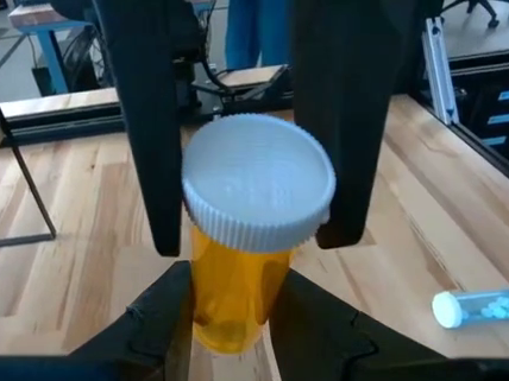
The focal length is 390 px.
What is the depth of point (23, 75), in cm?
307.5
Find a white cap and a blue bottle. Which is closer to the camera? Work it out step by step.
White cap: at (258, 169), depth ~ 6.8 cm
Blue bottle: at (462, 308), depth ~ 29.3 cm
Compare the depths: 6.8 < 29.3
Closer to the camera: white cap
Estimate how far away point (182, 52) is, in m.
0.554
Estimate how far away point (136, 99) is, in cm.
8.6
